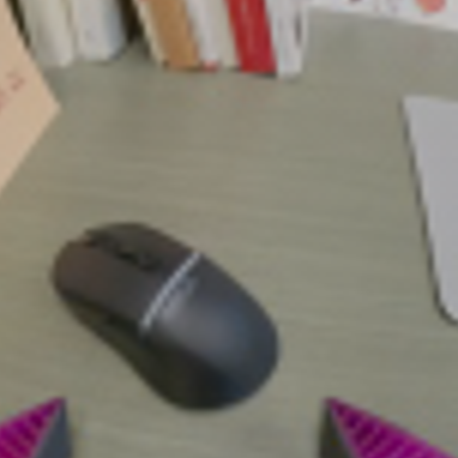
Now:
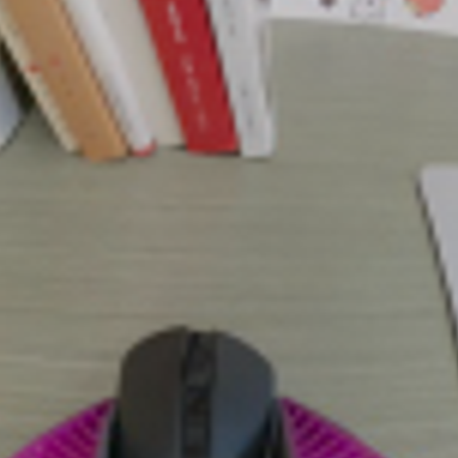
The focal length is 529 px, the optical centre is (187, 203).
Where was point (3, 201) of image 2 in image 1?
[108, 86]
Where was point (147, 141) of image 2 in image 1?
[213, 58]
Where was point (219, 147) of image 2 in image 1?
[261, 67]
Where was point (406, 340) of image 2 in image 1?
[378, 180]
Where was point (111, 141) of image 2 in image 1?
[188, 54]
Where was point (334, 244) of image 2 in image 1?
[334, 126]
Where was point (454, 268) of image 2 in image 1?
[421, 149]
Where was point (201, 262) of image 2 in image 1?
[241, 124]
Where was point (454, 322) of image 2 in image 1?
[416, 177]
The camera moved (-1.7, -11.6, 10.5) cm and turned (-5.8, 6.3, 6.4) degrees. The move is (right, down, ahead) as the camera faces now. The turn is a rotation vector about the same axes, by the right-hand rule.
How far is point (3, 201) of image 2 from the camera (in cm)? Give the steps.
Match in image 1: (108, 86)
Lens distortion: too large to triangulate
Depth by eye ≈ 26.5 cm
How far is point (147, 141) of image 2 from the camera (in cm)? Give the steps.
Match in image 1: (213, 58)
Lens distortion: small
With the camera's turn undone = (213, 58) rotated by (5.8, -6.3, -6.4) degrees = (135, -1)
Shift in y = -1 − 141 = -142 px
Pixels from centre = -1 − 203 = -204 px
Depth = (focal length × move down − pixels from centre × move ahead) ÷ shift = (529 × (-11.6) − (-204) × 10.5) ÷ (-142) = (-6136.4 − (-2142)) ÷ (-142) = -3994.4 ÷ (-142) = 28.1 cm
